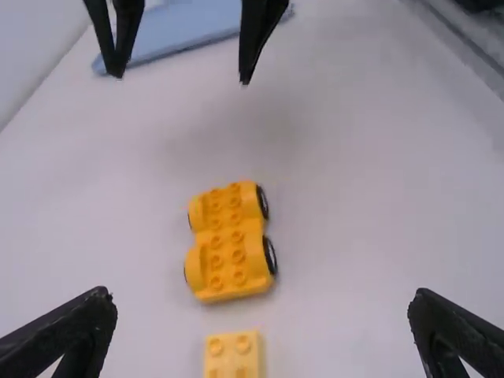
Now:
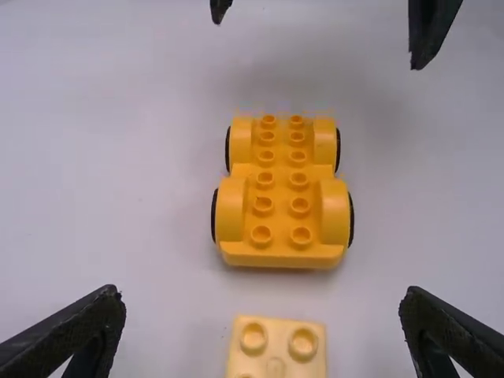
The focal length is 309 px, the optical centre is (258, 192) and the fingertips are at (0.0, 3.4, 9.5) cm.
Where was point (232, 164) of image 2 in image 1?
[195, 234]
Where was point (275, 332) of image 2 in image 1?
[226, 341]
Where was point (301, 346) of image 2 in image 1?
[242, 346]
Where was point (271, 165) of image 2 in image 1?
[219, 229]
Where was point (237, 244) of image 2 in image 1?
[203, 291]
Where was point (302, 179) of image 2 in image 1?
[237, 234]
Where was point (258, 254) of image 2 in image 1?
[217, 295]
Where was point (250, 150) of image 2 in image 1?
[203, 221]
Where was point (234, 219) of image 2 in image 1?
[197, 276]
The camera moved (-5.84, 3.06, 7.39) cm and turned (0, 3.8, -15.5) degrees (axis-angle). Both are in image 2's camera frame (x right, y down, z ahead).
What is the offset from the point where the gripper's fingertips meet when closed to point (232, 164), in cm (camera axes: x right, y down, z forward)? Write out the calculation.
In image 1: (195, 234)
Lens distortion: small
Corrected for the turn = (195, 234) rotated by (0, -3.8, 15.5) degrees = (164, 213)
Disparity in x = 164 − 232 = -68 px
Pixels from centre = 164 − 258 = -94 px
Depth = (focal length × move right − pixels from centre × move ahead) / disparity = (309 × (-5.84) − (-94) × 7.39) / (-68) = (-1804.56 − (-694.66)) / (-68) = -1109.9 / (-68) = 16.3 cm
Right of the camera = (x − centre x) × depth / focal length = (232 − 258) × 16.3 / 309 = -1.4 cm
Down from the camera = (y − centre y) × depth / focal length = (164 − 192) × 16.3 / 309 = -1.5 cm
From the fingertips = (right, down, depth) − fingertips = (-1.4, -1.5, 16.3) − (0.0, 3.4, 9.5) = (-1.4, -4.9, 6.8) cm
Between the fingers? no
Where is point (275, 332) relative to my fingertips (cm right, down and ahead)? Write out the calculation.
In image 1: (226, 341)
Lens distortion: small
Corrected for the turn = (226, 341) rotated by (0, -3.8, 15.5) degrees = (166, 326)
Disparity in x = 166 − 275 = -109 px
Pixels from centre = 166 − 258 = -92 px
Depth = (focal length × move right − pixels from centre × move ahead) / disparity = (309 × (-5.84) − (-92) × 7.39) / (-109) = (-1804.56 − (-679.88)) / (-109) = -1124.68 / (-109) = 10.3 cm
Right of the camera = (x − centre x) × depth / focal length = (275 − 258) × 10.3 / 309 = 0.6 cm
Down from the camera = (y − centre y) × depth / focal length = (332 − 192) × 10.3 / 309 = 4.7 cm
From the fingertips = (right, down, depth) − fingertips = (0.6, 4.7, 10.3) − (0.0, 3.4, 9.5) = (0.6, 1.3, 0.8) cm
Between the fingers? maybe
